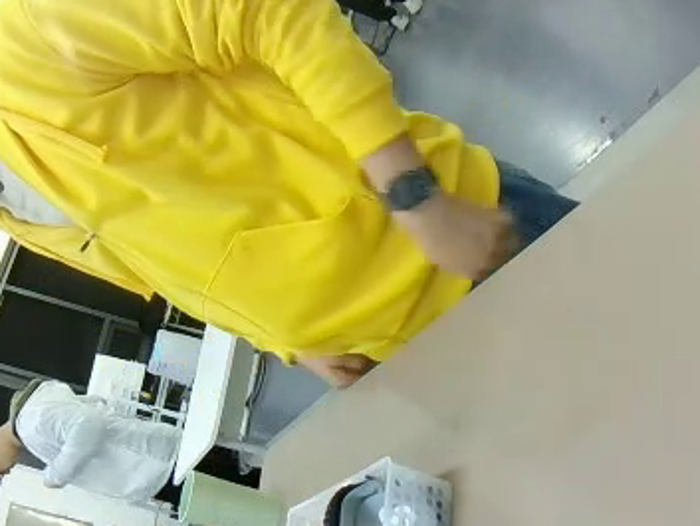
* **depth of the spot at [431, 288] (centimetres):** 85.0
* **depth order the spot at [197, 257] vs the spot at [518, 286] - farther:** spot at [197, 257]
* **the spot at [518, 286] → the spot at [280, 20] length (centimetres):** 34.0
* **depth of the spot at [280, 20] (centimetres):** 66.7
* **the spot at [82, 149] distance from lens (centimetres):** 71.7
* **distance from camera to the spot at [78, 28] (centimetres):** 67.0
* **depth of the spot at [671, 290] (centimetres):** 46.1
